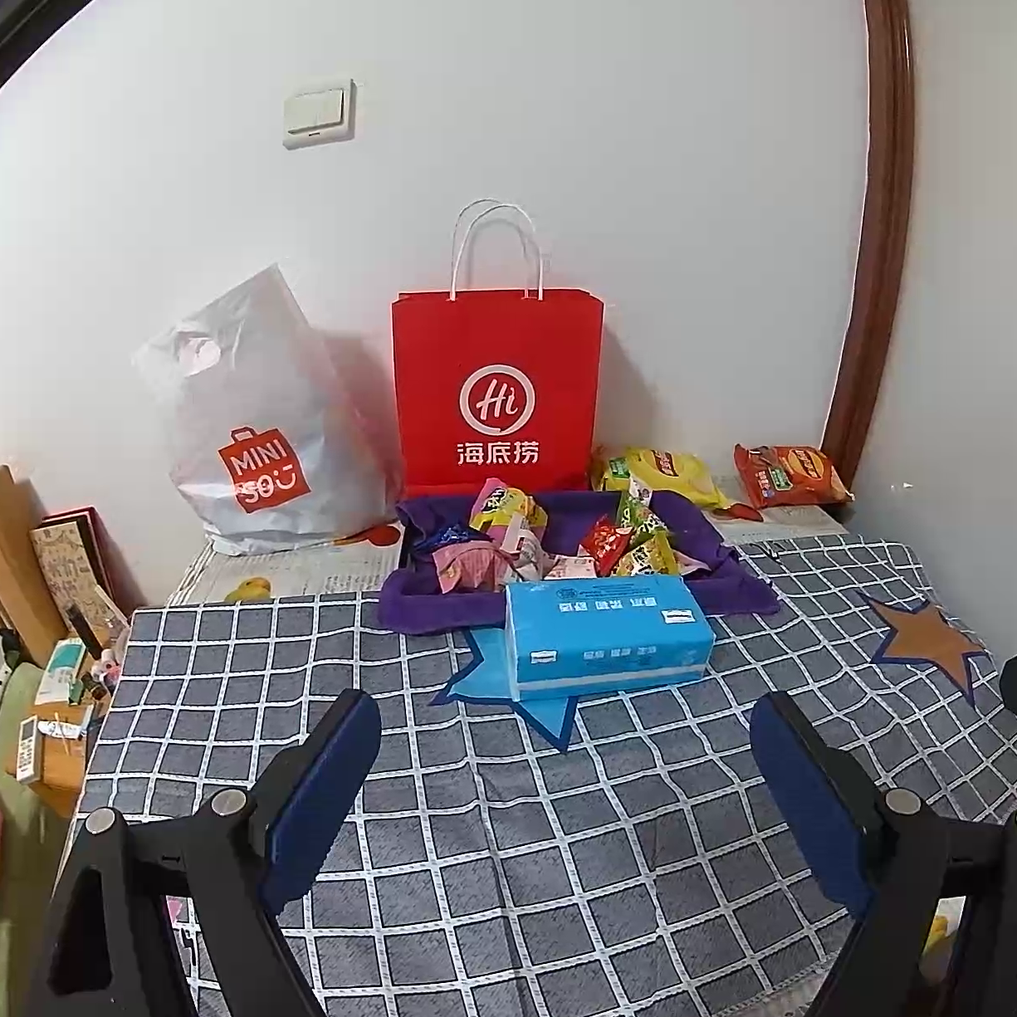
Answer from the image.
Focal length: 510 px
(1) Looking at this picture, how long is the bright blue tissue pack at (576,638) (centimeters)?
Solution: 15.7cm
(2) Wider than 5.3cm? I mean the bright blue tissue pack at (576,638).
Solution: Yes
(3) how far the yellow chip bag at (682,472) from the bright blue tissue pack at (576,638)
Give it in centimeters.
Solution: 39.3cm
